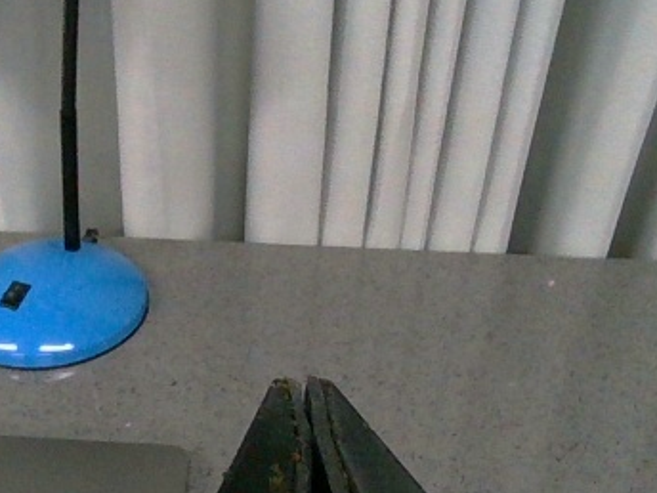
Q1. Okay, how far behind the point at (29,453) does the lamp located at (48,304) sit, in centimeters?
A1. 8.9

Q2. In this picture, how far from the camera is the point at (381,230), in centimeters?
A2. 63.6

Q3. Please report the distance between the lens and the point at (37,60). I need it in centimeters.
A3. 55.6

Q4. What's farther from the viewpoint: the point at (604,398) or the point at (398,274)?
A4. point at (398,274)

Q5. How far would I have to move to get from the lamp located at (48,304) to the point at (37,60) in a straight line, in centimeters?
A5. 19.6

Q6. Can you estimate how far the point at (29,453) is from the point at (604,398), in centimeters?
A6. 35.3

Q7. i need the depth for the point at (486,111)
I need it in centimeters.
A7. 57.3

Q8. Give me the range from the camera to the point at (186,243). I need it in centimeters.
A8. 62.4

